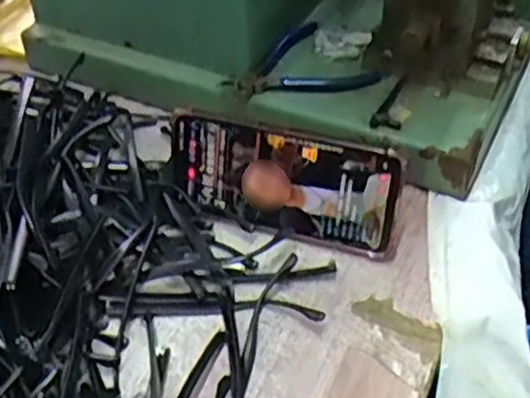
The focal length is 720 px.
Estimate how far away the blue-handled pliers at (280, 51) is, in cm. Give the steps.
Edges: (219, 83), (383, 77)
Physical span across the view ≈ 13.4 cm
Apparent span = sqrt((383 - 219)^2 + (83 - 77)^2) = 164 px
Depth = focal length * physical span / apparent span = 720 * 13.4 / 164 = 58.8 cm
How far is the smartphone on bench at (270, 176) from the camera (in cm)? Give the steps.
Edges: (169, 164), (395, 208)
Physical span across the view ≈ 15.9 cm
Apparent span = sqrt((395 - 169)^2 + (208 - 164)^2) = 230 px
Depth = focal length * physical span / apparent span = 720 * 15.9 / 230 = 49.8 cm
